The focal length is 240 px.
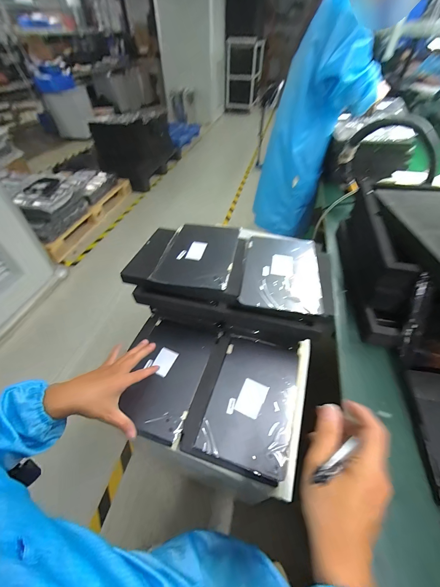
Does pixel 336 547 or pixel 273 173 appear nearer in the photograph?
pixel 336 547

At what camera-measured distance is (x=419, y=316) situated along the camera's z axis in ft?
1.371

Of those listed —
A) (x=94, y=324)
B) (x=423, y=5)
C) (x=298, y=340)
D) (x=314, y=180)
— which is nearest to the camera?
(x=298, y=340)

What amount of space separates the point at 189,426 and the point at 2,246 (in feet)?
4.341

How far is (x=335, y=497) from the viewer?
0.234 m

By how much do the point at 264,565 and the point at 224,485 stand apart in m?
0.493

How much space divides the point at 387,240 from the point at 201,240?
0.418 meters

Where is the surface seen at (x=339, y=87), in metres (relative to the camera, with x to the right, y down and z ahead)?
(0.372, -0.644, 0.755)

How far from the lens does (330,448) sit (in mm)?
254

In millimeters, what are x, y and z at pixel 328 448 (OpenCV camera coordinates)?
(114, 163, 255)

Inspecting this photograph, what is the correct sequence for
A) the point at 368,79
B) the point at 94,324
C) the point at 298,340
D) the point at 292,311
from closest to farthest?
the point at 292,311, the point at 298,340, the point at 368,79, the point at 94,324

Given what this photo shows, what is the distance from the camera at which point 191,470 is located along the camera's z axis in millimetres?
905

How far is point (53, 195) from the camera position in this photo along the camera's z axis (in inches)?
60.23

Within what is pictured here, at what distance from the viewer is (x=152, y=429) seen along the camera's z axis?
46.2 cm

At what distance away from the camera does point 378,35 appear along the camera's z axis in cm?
129.1

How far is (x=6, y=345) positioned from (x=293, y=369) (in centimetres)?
144.8

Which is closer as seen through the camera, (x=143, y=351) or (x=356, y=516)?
(x=356, y=516)

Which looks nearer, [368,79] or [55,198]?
[368,79]

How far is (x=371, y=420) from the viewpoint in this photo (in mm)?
258

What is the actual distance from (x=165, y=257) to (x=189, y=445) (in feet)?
1.320

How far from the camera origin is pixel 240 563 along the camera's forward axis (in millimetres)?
419

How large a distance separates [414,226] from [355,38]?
0.644 metres

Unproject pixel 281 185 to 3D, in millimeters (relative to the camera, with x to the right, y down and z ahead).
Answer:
(278, -485, 1088)
